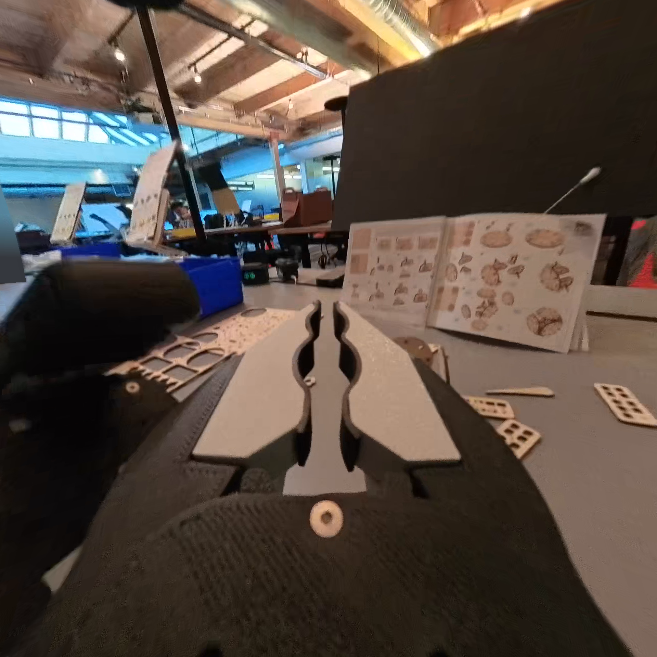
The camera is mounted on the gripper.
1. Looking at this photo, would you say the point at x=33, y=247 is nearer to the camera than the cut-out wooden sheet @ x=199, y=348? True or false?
false
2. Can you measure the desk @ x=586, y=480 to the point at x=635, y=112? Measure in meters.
0.435m
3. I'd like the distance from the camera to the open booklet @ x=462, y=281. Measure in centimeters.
39.4cm
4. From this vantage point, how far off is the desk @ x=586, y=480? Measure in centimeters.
19.0cm
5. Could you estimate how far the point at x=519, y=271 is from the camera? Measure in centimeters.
35.7cm
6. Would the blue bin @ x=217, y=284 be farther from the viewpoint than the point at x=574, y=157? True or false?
true
